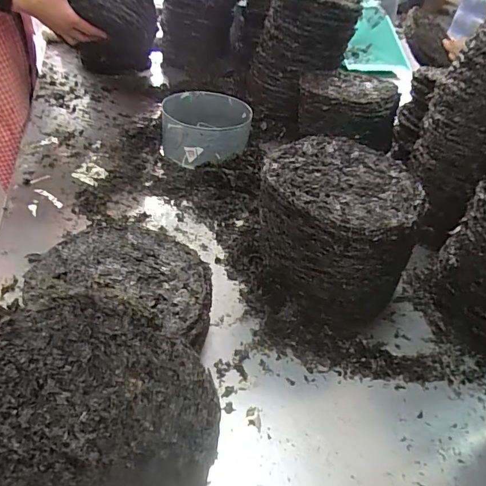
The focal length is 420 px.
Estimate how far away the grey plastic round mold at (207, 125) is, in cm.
86.3
